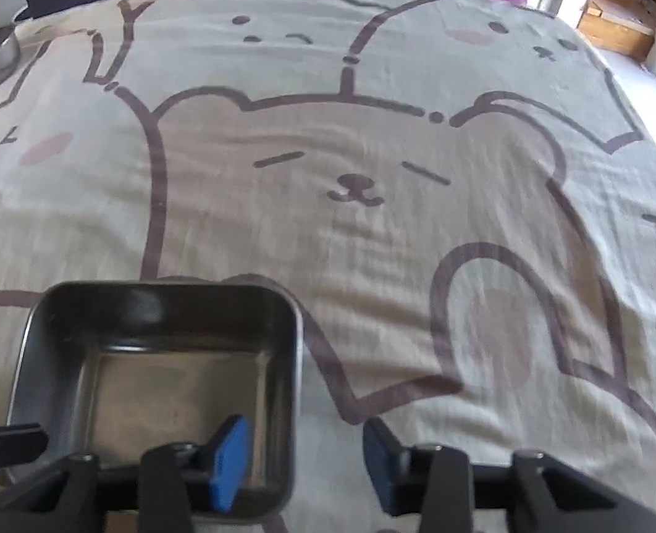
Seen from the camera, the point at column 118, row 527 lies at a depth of 0.170 m.
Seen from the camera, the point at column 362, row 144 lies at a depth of 0.330 m.
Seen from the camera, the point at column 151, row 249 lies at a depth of 0.277 m.
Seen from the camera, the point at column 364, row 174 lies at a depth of 0.314 m.
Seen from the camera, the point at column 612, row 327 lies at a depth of 0.260 m.
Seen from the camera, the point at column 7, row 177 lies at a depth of 0.310 m.
